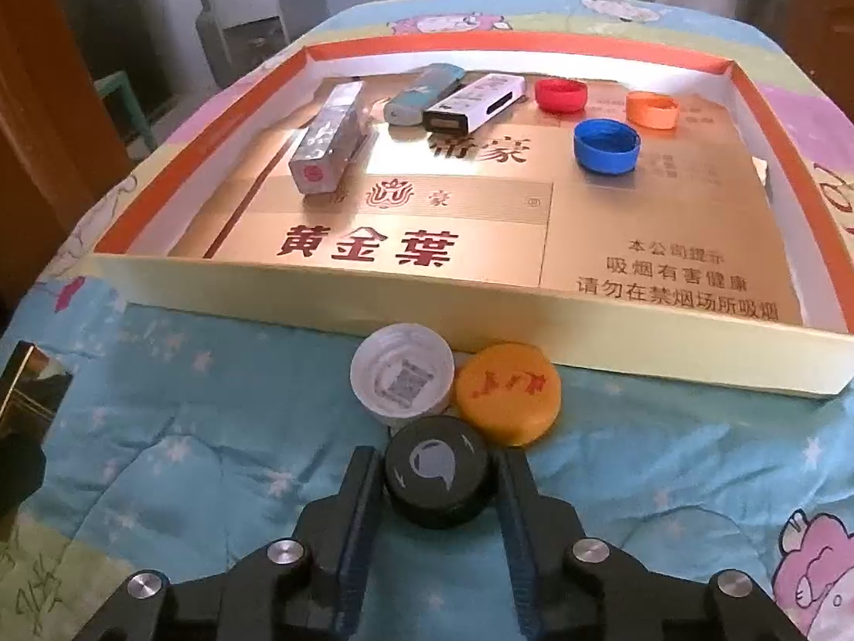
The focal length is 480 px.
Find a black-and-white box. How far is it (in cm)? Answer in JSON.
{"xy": [474, 101], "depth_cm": 22.3}
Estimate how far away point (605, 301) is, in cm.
11.8
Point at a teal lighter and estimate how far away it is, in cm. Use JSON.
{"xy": [424, 92], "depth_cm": 24.4}
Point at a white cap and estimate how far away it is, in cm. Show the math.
Location: (403, 373)
Opposite edges: (351, 384), (454, 359)
Span in the image = sqrt((454 - 351)^2 + (384 - 359)^2) = 106 px
Physical span ≈ 3.1 cm
Distance from the camera = focal length * physical span / span in the image = 480 * 3.1 / 106 = 14.0 cm
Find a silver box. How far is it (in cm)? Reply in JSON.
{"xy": [334, 136], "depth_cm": 20.7}
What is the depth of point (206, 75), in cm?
220.0
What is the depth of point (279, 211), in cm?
21.2
